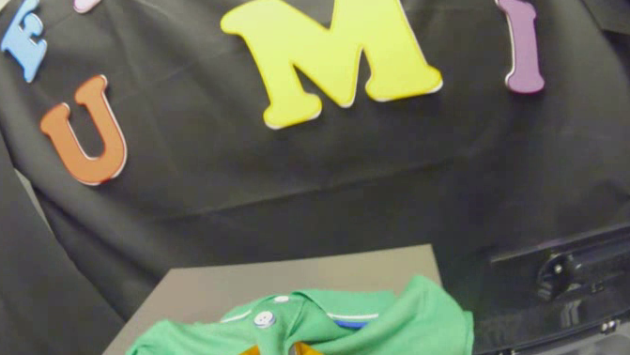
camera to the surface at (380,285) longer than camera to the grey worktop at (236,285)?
No
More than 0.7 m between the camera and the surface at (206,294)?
No
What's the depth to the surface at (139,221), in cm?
71.7 cm
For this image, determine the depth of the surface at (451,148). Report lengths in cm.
62.6 cm
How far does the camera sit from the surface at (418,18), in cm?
49.9 cm
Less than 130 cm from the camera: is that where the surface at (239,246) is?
Yes
